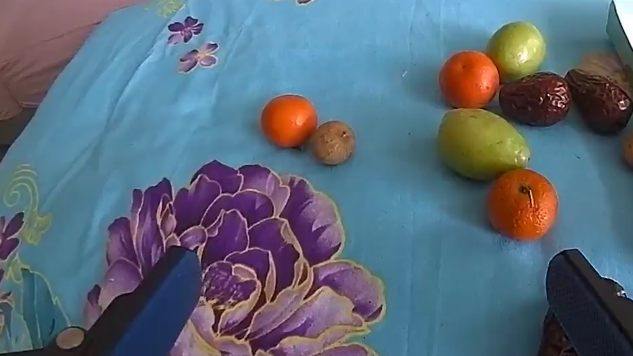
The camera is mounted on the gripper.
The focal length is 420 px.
Input: the depth at the small brown fruit at (335, 140)?
1: 8.1 cm
2: 16.7 cm
3: 11.6 cm
4: 24.0 cm
Output: 4: 24.0 cm
Input: Planning a pinch grasp: is the small brown fruit at (335, 140) narrower than the 6 cm finger gap?
1: Yes
2: No
Output: 1: Yes
